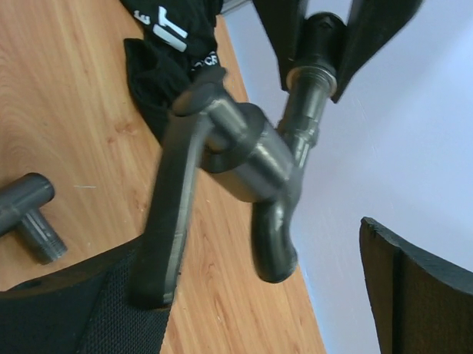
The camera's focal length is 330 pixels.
**Question:** how far ahead of the gripper tips is the garment @ x=174, y=51 along its axis
Options: 31.0 in | 10.2 in | 14.7 in | 21.4 in
**Answer:** 14.7 in

**Question:** Estimate how far the garment @ x=174, y=51 sits to the left or right of the gripper tips.
Options: right 6.2 in | left 6.2 in
**Answer:** left 6.2 in

